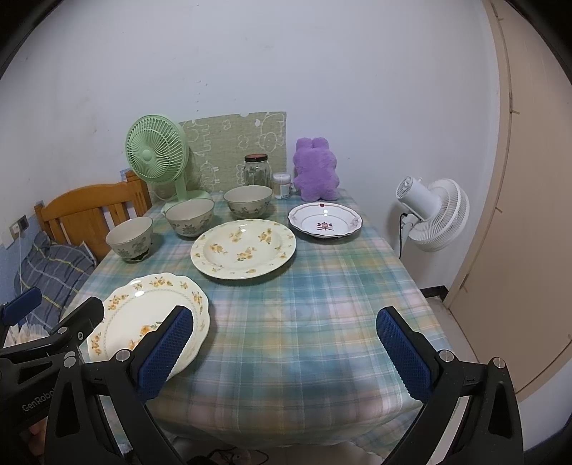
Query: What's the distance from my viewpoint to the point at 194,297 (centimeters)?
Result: 31.1 centimeters
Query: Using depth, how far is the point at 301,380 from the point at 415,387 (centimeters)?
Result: 20.0 centimeters
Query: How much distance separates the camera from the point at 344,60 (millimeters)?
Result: 527 millimeters
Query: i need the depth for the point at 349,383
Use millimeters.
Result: 219 millimeters
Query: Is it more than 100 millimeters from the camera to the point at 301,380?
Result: yes
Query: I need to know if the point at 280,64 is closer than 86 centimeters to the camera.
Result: yes
